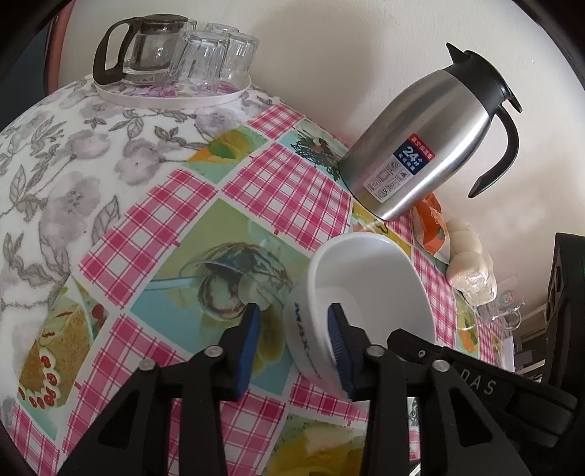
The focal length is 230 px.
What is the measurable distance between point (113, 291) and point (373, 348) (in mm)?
149

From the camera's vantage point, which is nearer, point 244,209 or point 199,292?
point 199,292

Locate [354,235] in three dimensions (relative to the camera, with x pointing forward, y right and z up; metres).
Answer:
(0.143, 0.041, 0.011)

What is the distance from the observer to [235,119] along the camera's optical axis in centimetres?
24.8

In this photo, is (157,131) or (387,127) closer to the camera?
(157,131)

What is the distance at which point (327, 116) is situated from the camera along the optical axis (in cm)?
35.6

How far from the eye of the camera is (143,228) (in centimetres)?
13.8

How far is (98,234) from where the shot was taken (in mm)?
117

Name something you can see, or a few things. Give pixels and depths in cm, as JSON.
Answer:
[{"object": "steel thermos", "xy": [424, 147], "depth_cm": 19.9}, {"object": "white square bowl", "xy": [369, 286], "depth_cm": 17.7}]

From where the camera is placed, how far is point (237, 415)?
11.1 cm

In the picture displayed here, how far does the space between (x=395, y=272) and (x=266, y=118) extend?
0.27m

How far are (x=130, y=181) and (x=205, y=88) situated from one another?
0.614ft

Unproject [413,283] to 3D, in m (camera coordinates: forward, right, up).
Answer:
(0.157, 0.096, -0.025)

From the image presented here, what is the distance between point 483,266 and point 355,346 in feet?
1.14

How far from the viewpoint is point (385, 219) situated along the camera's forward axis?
291mm

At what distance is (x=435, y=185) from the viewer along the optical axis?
0.24 metres

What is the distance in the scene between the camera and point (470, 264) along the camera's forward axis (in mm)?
274

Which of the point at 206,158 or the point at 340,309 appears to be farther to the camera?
the point at 206,158
